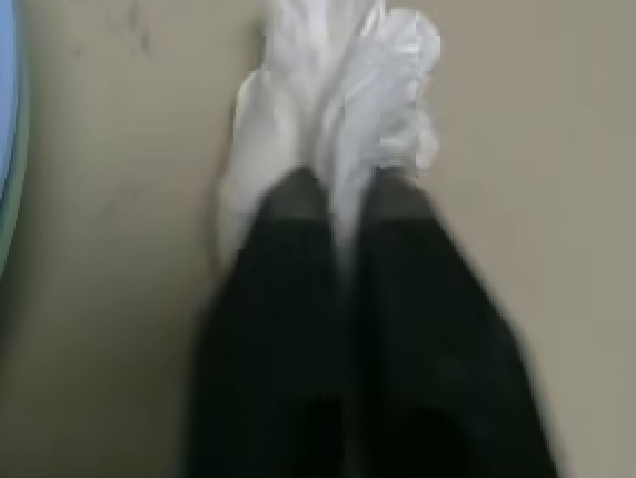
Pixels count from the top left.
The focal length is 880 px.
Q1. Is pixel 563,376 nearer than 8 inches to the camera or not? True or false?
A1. True.

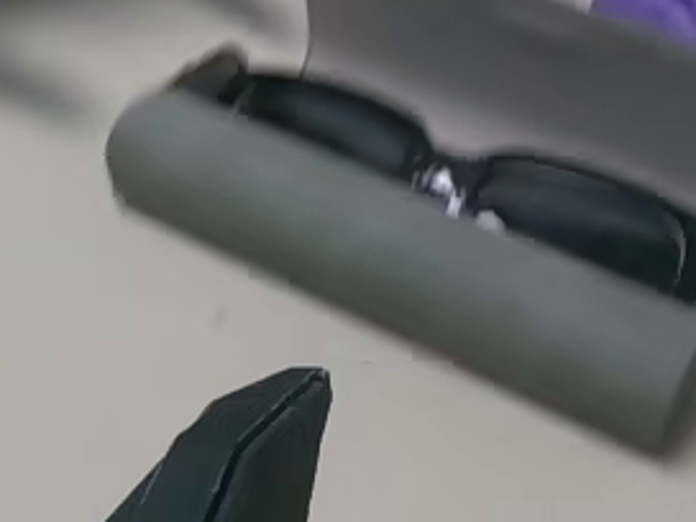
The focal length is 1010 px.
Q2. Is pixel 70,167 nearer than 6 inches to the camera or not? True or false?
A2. False.

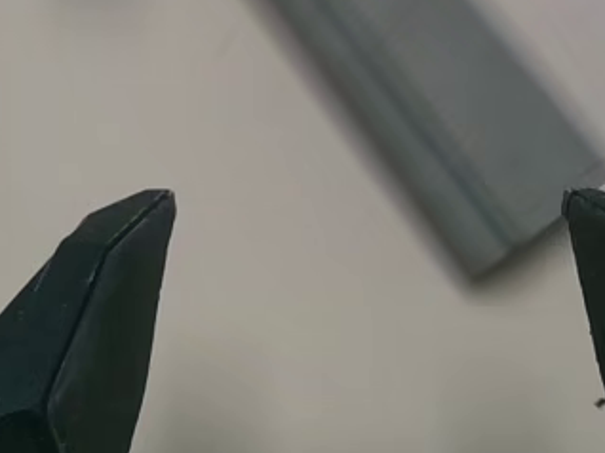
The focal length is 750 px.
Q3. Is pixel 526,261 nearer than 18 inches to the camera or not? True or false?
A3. True.

